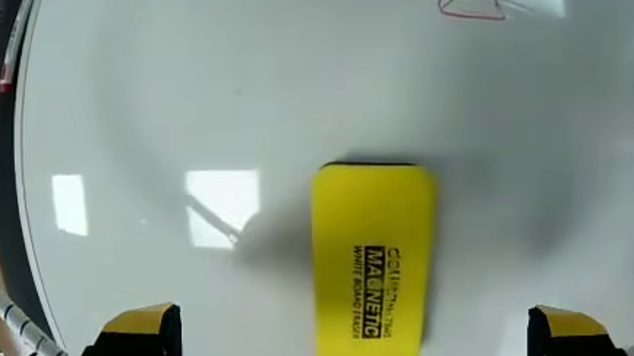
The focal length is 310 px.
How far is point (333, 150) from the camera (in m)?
0.144
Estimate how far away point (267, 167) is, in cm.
14.4
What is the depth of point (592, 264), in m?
0.153
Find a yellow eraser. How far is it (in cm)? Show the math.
Position in the image: (371, 208)
Endpoints: (314, 274), (426, 274)
Size in pixels = 426 − 314 = 112 px
Actual size ≈ 4.8 cm
Depth = focal length × actual size / size in pixels = 310 × 4.8 / 112 = 13.3 cm
